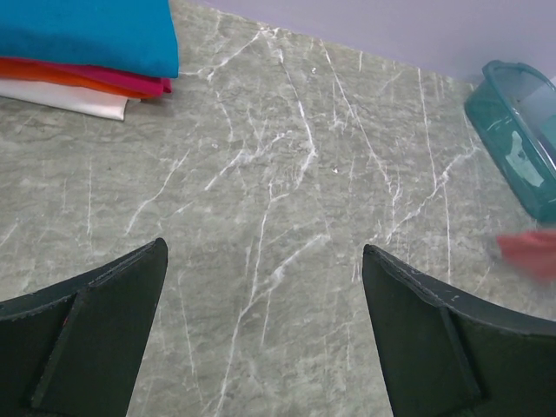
- what is distance of pixel (433,53) to the camera
A rough figure will do. Say it as you would aloud.
- Twenty-seven inches.
- How much distance lies between pixel (478,48) and pixel (433,53), point to point? A rough figure will do. Say it as you would aloud.
- Four inches.
- So how far away from us is pixel (224,166) in this picture? A rough figure will do. Say it as you would aloud.
- Seventeen inches.
- the depth at pixel (504,255)? A rough figure will do. Say it as you would aloud.
- Twenty-two inches.
